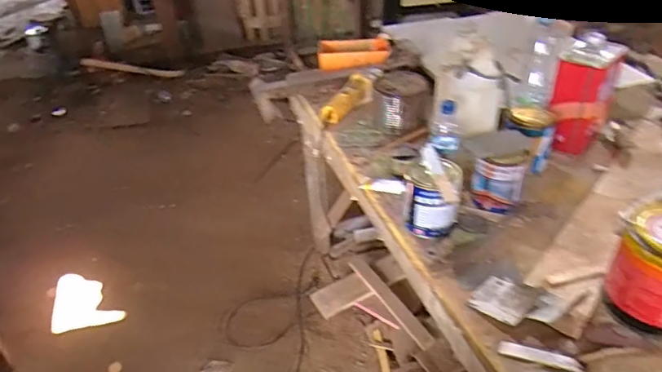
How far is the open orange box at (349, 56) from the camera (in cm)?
175.0
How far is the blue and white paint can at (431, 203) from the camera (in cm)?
105.2
